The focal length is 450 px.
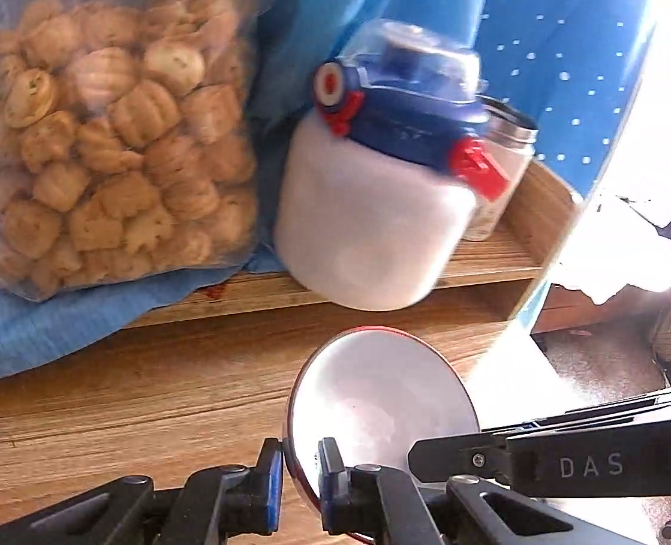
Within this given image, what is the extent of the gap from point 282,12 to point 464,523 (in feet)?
0.784

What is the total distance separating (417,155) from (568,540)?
0.182 meters

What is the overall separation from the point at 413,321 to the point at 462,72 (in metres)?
0.223

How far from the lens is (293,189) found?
0.244m

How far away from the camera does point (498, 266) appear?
1.155 ft

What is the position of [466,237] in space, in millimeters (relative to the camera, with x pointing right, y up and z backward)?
(109, 31, -363)

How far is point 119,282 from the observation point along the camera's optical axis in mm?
233

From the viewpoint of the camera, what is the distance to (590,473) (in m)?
0.097

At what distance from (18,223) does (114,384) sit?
13.4 centimetres

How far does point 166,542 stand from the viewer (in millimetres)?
60

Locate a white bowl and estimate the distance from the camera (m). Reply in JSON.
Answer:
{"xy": [379, 402], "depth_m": 0.173}

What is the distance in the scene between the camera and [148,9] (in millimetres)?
172

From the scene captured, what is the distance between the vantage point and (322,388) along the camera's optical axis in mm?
161

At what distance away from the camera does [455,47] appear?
208 millimetres

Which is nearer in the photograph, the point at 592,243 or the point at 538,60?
the point at 538,60

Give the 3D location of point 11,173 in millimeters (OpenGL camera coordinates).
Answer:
(-150, 53, -168)

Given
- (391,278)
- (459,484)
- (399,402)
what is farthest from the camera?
(391,278)

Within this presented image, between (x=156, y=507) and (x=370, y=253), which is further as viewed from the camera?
(x=370, y=253)

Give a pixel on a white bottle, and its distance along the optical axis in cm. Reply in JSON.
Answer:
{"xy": [374, 199], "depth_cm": 22.0}
